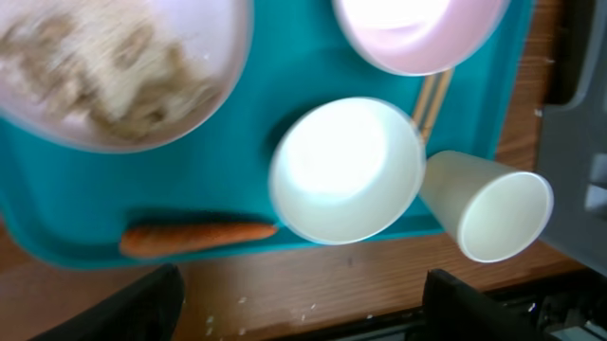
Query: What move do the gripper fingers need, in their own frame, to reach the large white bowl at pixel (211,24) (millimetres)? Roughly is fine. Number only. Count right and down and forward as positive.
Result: -64, -71, 166
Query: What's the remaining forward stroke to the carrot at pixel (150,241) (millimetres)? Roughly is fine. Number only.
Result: 125
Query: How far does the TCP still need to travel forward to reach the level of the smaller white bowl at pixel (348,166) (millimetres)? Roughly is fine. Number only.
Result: 180
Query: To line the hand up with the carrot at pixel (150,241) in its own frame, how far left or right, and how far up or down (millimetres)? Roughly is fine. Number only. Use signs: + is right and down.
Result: -123, 86
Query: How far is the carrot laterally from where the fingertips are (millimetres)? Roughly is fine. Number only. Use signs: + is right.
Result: -123
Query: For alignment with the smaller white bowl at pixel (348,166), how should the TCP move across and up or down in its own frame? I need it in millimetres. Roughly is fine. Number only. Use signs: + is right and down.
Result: 40, 45
